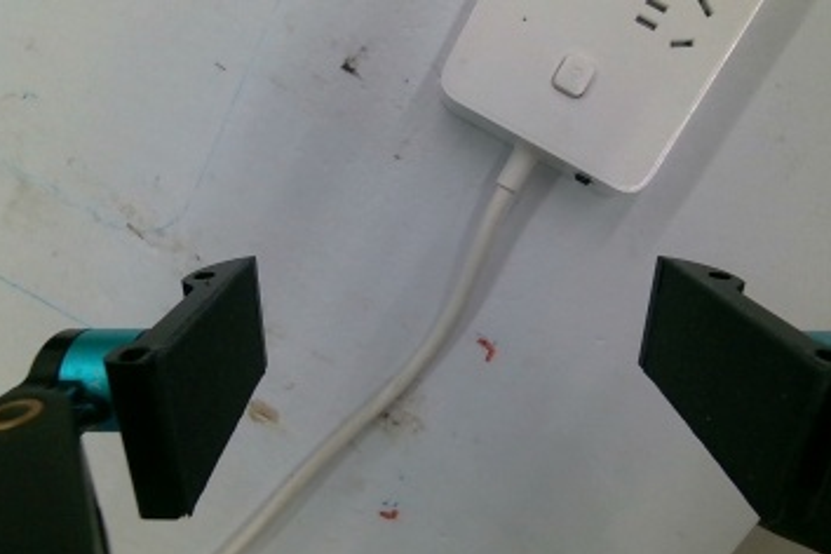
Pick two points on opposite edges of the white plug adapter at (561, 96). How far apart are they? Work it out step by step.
Physical size ≈ 8.9 cm
Endpoints: (447, 96), (703, 96)
Size in the image = 703 - 447 = 256 px
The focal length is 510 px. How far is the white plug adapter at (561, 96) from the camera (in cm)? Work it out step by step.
Distance = focal length · physical size / size in the image = 510 · 8.9 / 256 = 17.7 cm
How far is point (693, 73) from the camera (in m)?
0.17
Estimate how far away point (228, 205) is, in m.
0.23
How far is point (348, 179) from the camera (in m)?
0.22
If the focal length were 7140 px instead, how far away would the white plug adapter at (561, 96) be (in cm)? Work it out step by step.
Distance = focal length · physical size / size in the image = 7140 · 8.9 / 256 = 248.2 cm
